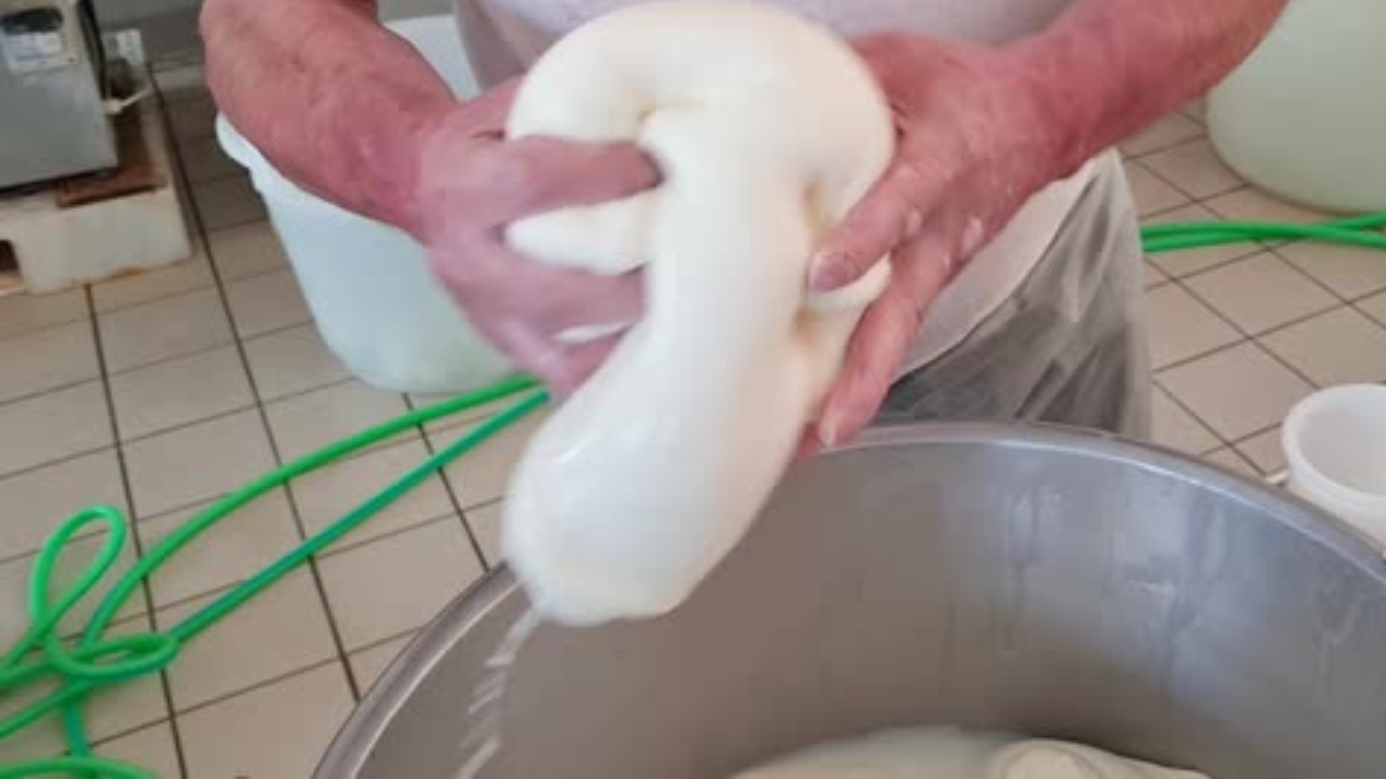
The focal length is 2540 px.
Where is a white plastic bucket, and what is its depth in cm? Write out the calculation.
Location: (376, 265)
Endpoints: (391, 24), (405, 390)
Span in the image = sqrt((405 - 391)**2 + (390 - 24)**2) = 366 px
Physical span ~ 37.0 cm
Depth = focal length * physical span / span in the image = 2540 * 37.0 / 366 = 256.8 cm
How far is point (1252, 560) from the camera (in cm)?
137.0
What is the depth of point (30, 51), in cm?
272.3
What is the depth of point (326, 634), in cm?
229.2
